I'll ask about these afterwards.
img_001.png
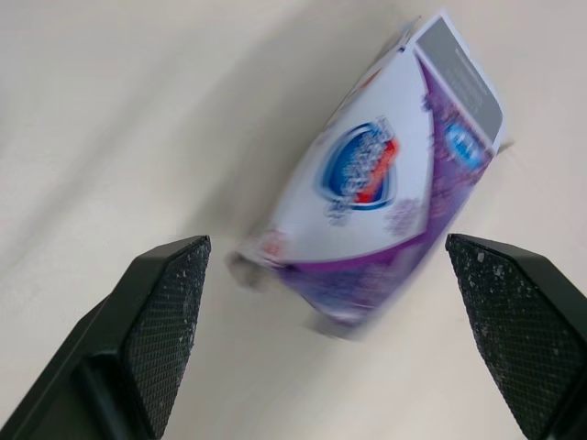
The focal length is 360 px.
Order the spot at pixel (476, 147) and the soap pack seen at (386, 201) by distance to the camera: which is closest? The soap pack seen at (386, 201).
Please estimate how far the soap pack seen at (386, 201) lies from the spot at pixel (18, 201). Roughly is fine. 5 inches.
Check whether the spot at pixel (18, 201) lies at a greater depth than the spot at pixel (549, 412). Yes.
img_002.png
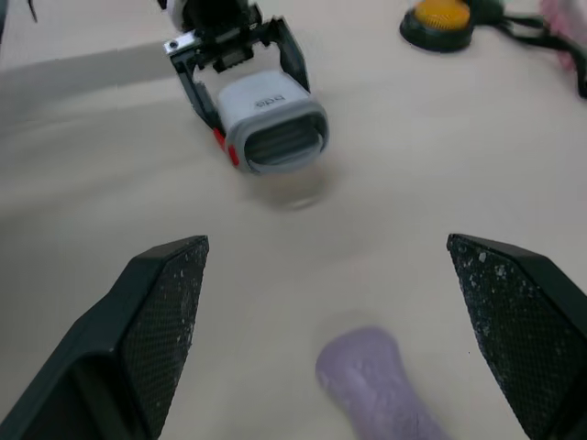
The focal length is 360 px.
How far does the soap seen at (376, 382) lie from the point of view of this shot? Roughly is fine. 6 inches.
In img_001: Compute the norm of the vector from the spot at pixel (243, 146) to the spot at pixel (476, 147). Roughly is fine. 4 inches.
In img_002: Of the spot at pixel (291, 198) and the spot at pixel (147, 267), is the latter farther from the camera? No.
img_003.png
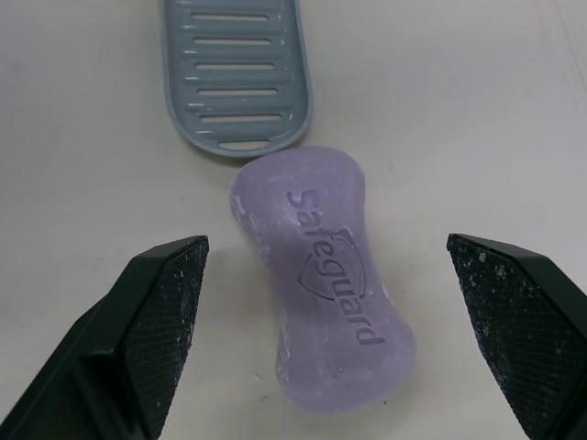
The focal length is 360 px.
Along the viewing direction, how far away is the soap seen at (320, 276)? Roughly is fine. 4 inches.
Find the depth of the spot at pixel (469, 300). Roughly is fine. 4 inches.
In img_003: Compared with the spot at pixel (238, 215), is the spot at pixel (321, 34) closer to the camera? No.
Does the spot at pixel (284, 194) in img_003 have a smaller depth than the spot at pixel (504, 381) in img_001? No.
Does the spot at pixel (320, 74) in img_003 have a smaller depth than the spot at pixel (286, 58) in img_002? Yes.
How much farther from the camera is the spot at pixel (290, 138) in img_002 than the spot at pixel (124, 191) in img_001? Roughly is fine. 5 inches.
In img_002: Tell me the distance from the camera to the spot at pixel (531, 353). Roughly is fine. 3 inches.
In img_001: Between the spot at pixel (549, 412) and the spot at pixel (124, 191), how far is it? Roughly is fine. 5 inches.
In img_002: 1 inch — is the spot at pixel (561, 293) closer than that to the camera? No.
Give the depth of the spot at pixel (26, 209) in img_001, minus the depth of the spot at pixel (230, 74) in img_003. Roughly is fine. -1 inch.
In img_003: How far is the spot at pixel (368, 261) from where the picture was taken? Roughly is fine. 4 inches.
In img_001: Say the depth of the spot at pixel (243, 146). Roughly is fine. 5 inches.
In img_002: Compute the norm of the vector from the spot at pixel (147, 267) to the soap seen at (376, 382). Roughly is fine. 5 inches.
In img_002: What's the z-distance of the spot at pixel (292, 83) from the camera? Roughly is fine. 10 inches.
